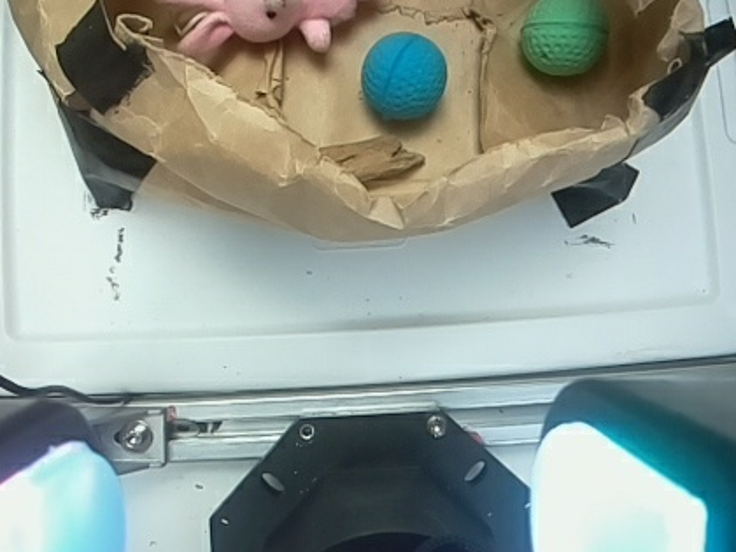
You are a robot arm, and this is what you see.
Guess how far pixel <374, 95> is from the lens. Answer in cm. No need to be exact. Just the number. 27
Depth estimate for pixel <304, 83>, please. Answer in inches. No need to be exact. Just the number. 11
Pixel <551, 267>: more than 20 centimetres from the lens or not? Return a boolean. True
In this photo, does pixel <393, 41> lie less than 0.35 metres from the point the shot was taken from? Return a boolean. True
